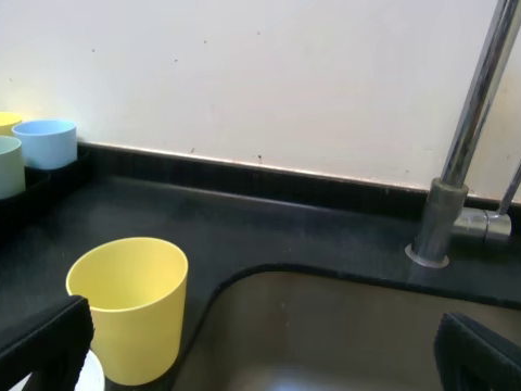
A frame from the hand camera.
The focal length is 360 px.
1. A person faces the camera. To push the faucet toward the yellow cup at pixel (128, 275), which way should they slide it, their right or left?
right
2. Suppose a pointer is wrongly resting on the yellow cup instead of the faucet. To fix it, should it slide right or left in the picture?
right
